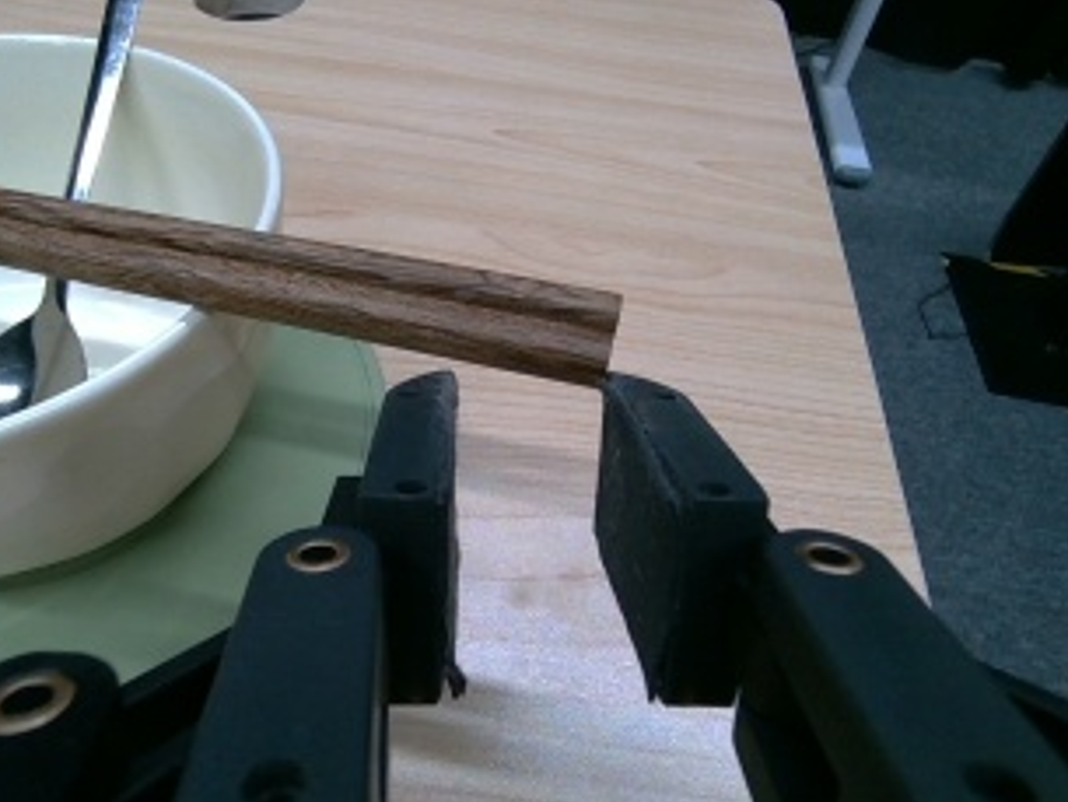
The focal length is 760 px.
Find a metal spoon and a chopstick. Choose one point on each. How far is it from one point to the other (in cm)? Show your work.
Metal spoon: at (29, 365), depth ≈ 15.3 cm
Chopstick: at (516, 323), depth ≈ 8.5 cm
Difference in the image plane ≈ 9.4 cm
Depth difference = 15.3 - 8.5 = 6.8 cm
Total distance = √(difference in the image plane² + depth difference²) = √(9.4² + 6.8²) = 11.6 cm
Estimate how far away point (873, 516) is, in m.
0.181
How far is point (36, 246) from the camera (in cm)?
11.3
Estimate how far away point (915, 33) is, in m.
1.711
